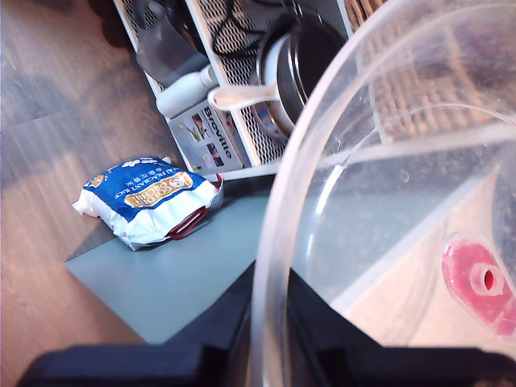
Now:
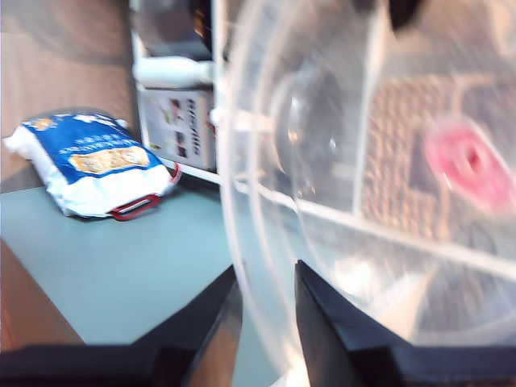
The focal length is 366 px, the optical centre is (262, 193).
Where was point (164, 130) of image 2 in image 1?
[197, 148]
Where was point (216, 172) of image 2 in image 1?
[251, 164]
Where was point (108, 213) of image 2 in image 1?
[167, 235]
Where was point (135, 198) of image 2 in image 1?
[187, 216]
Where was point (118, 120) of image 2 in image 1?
[162, 158]
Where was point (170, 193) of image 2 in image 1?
[220, 204]
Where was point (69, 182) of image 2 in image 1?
[129, 220]
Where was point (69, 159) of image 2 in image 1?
[124, 200]
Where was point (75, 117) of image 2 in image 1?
[122, 165]
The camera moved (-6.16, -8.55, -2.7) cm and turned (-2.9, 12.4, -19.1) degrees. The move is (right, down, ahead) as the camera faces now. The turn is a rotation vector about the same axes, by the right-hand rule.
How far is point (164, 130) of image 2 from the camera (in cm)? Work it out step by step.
In image 1: (197, 148)
Lens distortion: small
Corrected for the turn = (197, 148) rotated by (2.9, -12.4, 19.1) degrees = (135, 92)
Parallax in y = 92 - 130 = -38 px
Pixels from centre = 92 - 193 = -101 px
Depth = (focal length · move down - pixels from centre · move ahead) / parallax = (366 · (-8.55) - (-101) · (-2.7)) / (-38) = (-3129.3 - 272.7) / (-38) = -3402 / (-38) = 89.5 cm
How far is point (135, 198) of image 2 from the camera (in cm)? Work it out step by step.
In image 1: (187, 216)
Lens distortion: small
Corrected for the turn = (187, 216) rotated by (2.9, -12.4, 19.1) degrees = (100, 157)
Parallax in y = 157 - 198 = -41 px
Pixels from centre = 157 - 193 = -36 px
Depth = (focal length · move down - pixels from centre · move ahead) / parallax = (366 · (-8.55) - (-36) · (-2.7)) / (-41) = (-3129.3 - 97.2) / (-41) = -3226.5 / (-41) = 78.7 cm
